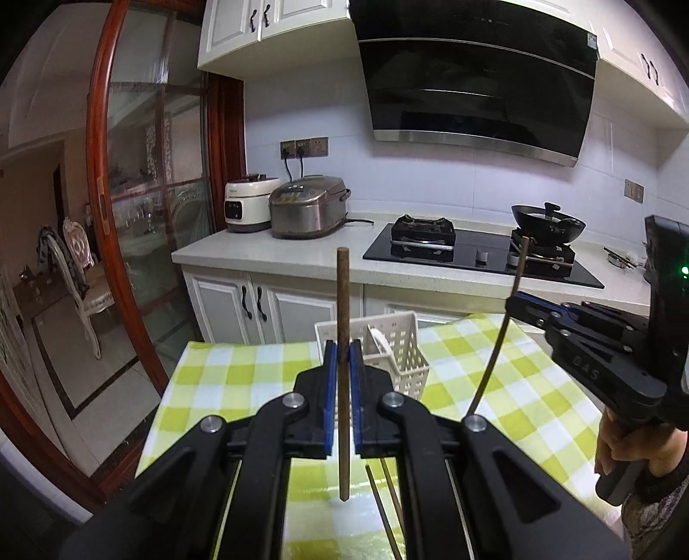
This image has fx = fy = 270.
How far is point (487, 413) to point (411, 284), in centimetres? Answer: ~36.8 centimetres
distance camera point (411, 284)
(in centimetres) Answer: ~64.7 centimetres
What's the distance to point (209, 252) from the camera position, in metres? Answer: ~0.884 metres
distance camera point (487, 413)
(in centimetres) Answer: ~35.4 centimetres
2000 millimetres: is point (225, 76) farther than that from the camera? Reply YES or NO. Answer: NO
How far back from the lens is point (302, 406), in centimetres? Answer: ~7.5 centimetres
